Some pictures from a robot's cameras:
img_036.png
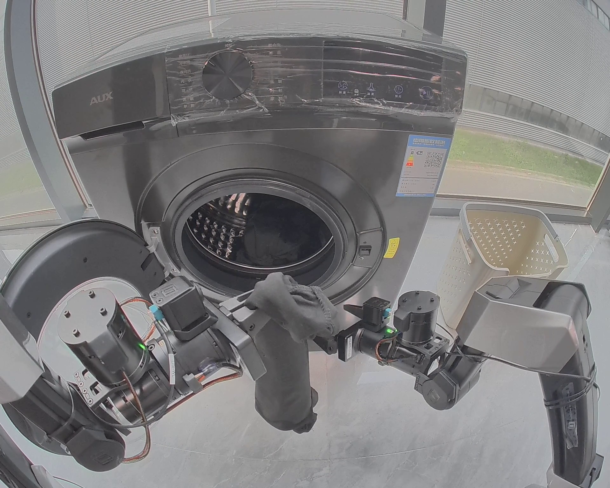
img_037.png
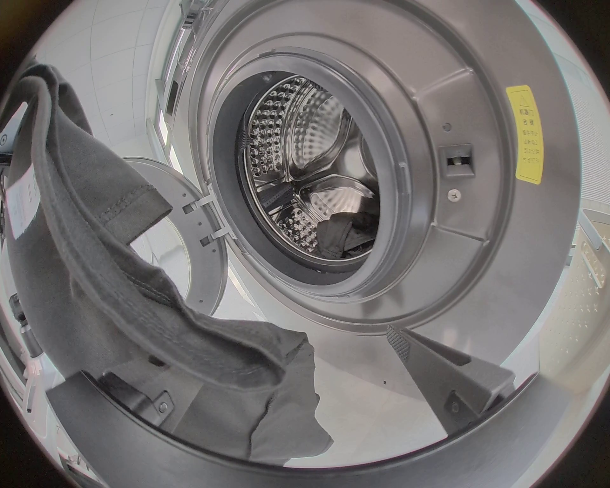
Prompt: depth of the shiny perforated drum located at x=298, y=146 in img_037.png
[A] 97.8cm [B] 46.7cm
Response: B

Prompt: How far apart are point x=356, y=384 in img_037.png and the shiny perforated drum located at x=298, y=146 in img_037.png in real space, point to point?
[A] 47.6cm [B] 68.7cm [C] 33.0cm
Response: B

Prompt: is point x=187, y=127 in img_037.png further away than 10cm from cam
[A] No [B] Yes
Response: B

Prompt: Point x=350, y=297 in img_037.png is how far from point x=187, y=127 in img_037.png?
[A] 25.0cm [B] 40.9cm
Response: B

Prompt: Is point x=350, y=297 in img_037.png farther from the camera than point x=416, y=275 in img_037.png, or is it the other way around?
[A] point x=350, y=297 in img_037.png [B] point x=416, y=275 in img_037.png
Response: A

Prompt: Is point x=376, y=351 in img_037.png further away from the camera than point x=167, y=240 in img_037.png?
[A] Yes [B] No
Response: B

